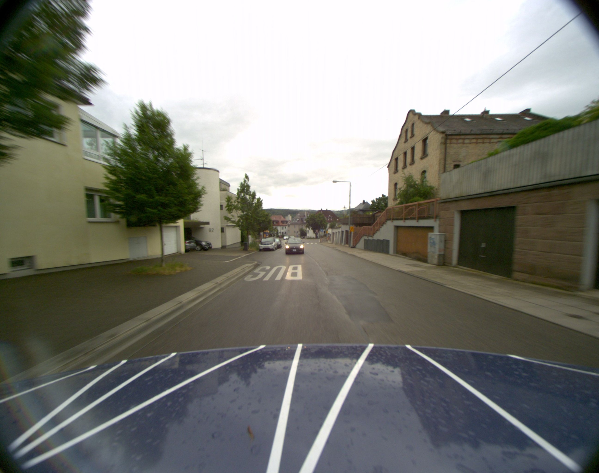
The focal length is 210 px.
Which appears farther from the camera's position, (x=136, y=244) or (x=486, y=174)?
(x=136, y=244)

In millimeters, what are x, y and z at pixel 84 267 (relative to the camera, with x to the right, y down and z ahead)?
(-9305, 1218, 9049)

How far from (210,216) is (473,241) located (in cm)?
2228

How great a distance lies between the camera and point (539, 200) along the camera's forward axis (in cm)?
583

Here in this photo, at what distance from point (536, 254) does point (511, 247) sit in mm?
1008

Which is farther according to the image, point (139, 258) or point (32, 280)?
point (139, 258)

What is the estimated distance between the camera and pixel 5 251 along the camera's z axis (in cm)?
660

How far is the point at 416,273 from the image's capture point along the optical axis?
8.84 meters

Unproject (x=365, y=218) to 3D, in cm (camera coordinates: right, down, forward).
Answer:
(850, -268, 2754)

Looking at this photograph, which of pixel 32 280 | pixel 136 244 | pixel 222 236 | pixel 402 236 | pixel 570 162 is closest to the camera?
pixel 570 162

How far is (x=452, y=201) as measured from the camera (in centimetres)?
938

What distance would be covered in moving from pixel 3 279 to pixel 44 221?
2172mm

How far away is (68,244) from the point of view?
839 centimetres

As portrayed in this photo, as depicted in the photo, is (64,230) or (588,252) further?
(64,230)

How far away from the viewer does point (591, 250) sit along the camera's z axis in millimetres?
4903

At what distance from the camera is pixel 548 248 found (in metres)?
5.60

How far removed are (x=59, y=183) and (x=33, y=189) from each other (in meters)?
0.91

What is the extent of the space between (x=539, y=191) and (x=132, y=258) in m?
17.1

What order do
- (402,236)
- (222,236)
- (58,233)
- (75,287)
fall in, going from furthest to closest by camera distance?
(222,236) → (402,236) → (58,233) → (75,287)

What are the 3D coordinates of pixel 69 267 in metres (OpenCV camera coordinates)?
(-9.23, 1.14, 8.39)

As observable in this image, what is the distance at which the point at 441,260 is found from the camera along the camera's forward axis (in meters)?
9.69

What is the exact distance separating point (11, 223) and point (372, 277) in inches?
489

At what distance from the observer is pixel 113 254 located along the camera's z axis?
34.0ft
